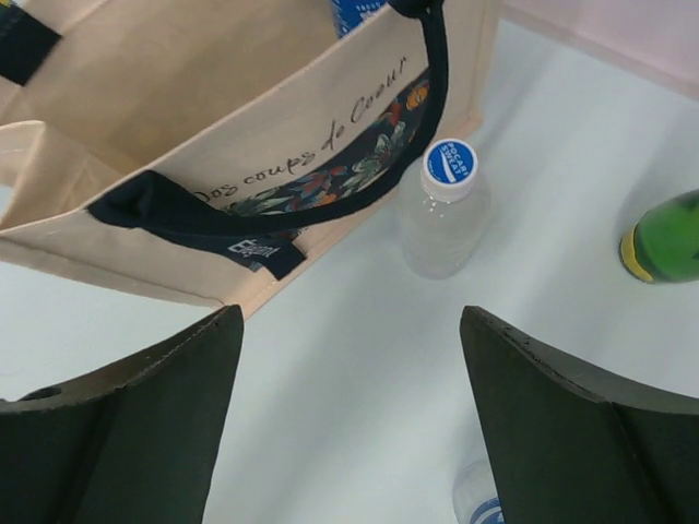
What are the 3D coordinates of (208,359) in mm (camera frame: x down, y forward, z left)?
(26, 115, 40)

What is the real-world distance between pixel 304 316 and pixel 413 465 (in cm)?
17.2

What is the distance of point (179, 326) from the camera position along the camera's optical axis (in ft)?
1.459

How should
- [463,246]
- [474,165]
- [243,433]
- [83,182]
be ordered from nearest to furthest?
[474,165]
[83,182]
[463,246]
[243,433]

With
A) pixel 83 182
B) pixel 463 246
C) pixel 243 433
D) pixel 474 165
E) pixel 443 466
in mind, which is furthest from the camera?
pixel 243 433

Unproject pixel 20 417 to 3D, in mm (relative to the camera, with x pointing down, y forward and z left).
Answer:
(19, 52, 41)

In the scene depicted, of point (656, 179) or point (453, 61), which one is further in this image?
point (656, 179)

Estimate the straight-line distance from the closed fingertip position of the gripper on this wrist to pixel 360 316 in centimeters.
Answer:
27.2

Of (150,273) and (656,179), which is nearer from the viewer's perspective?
(150,273)

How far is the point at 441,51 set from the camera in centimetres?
23.0

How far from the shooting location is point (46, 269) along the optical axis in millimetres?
236

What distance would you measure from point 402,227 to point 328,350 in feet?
0.530

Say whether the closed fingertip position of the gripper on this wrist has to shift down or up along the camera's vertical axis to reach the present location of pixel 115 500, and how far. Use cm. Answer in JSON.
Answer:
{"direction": "down", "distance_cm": 2.4}

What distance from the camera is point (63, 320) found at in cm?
46.5

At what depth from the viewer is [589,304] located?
1.278 feet

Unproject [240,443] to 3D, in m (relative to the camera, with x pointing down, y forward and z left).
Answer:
(0.174, 0.413, 0.110)

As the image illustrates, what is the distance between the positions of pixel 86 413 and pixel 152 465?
0.027 meters

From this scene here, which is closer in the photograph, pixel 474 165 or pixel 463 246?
pixel 474 165

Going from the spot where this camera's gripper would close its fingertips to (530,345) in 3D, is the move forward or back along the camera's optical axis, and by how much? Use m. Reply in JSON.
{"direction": "back", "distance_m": 0.045}

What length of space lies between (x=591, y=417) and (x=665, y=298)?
0.396 meters

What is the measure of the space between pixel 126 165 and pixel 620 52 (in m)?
0.492

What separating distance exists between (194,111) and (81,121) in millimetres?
98

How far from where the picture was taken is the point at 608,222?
40.2cm

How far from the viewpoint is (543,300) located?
0.396 metres

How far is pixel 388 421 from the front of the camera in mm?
396

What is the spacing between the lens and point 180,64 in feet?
1.093

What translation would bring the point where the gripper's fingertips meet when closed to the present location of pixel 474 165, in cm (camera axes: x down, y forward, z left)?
(-6.9, 7.3, -6.4)
